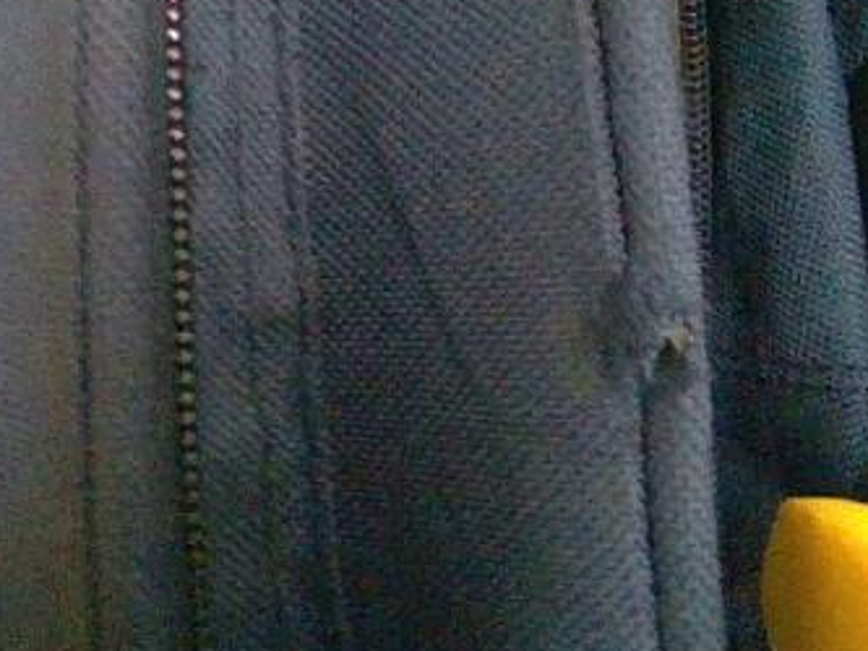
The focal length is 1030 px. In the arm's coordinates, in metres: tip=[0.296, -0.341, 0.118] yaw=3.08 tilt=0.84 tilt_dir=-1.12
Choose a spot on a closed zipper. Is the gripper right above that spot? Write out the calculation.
Closed zipper: at (178, 144)
Spot straight below the gripper: (310, 550)
Error right in the image: about -0.005 m
Error up in the image: about 0.035 m
Image right, in the arm's axes = (cos(yaw), sin(yaw)) = (cos(3.08), sin(3.08)) = (-0.998, 0.062)
Image up, in the arm's axes = (-sin(yaw), cos(yaw)) = (-0.062, -0.998)
Move = error right * image right + error up * image up = -0.005 * (-0.998, 0.062) + 0.035 * (-0.062, -0.998) = (0.003, -0.035) m
New position = tip + move = (0.296, -0.341) + (0.003, -0.035) = (0.299, -0.376) m
Distance to move = sqrt(0.003^2 + (-0.035)^2) = 0.035 m
Lined up (within 0.02 m)? 0.035 >= 0.02, so no
